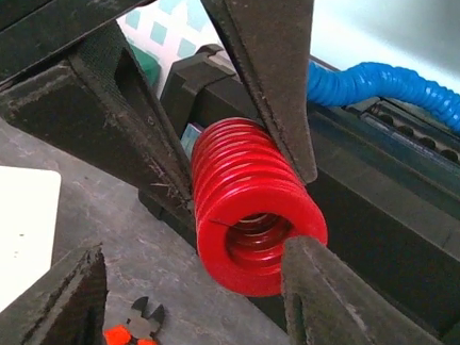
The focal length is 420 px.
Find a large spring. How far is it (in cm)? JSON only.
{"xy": [252, 208], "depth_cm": 9.1}
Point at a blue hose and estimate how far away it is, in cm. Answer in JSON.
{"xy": [434, 98], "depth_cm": 36.5}
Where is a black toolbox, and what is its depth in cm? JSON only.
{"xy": [396, 208], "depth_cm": 26.5}
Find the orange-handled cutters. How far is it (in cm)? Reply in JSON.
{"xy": [136, 341], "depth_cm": 31.2}
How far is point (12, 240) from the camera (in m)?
0.37
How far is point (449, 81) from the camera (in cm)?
40.6
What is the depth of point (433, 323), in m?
0.26
